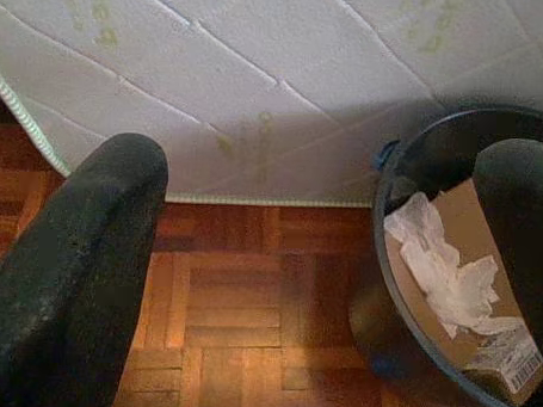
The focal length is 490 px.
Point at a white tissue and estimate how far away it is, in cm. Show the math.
Location: (460, 294)
Endpoints: (411, 196), (491, 333)
Apparent size = sqrt((491 - 411)**2 + (333 - 196)**2) = 159 px
Physical size ~ 16.8 cm
Depth = focal length * physical size / apparent size = 490 * 16.8 / 159 = 51.8 cm
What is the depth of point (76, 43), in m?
0.430
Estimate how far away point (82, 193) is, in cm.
7.2
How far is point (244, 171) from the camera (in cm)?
63.1
